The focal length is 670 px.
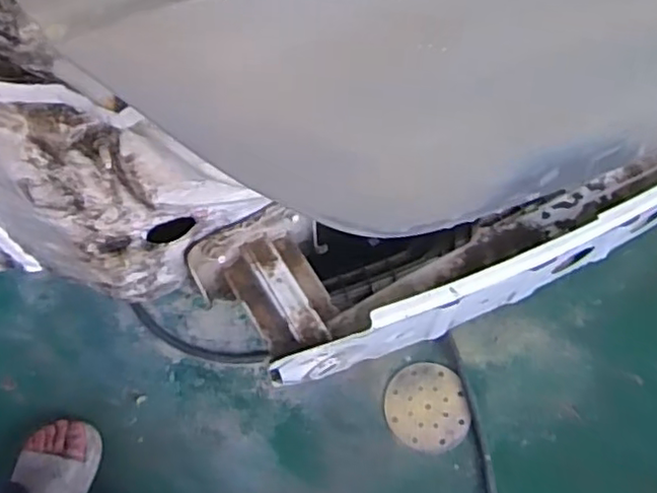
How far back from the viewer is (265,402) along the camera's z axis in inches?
43.22

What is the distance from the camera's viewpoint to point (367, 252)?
35.33 inches

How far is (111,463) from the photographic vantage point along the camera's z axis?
1.054 m

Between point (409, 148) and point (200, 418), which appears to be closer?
point (409, 148)

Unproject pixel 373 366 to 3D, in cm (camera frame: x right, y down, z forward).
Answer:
(7.6, 20.3, 112.8)

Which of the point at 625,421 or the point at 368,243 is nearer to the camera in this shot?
the point at 368,243

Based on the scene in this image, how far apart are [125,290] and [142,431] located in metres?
0.516

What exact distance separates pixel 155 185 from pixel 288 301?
0.196 meters

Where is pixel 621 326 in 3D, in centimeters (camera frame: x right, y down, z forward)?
(50.4, 13.7, 114.7)

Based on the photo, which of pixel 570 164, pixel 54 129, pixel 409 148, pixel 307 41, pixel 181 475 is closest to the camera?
pixel 307 41

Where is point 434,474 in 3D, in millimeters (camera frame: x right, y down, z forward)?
(166, 357, 1044)

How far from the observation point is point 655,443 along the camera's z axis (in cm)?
104.2

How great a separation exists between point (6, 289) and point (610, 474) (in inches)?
41.87

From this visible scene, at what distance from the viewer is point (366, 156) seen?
10.57 inches

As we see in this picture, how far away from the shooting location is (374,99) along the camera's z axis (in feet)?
0.802

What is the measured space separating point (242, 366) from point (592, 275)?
63.7 cm

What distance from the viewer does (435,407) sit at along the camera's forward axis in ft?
3.576

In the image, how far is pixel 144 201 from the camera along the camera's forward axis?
51.4 centimetres

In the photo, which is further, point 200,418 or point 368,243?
point 200,418

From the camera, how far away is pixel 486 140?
0.925 feet

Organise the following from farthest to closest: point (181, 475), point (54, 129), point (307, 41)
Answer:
point (181, 475) → point (54, 129) → point (307, 41)

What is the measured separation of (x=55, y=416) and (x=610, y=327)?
939mm

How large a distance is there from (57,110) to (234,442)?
0.759 metres
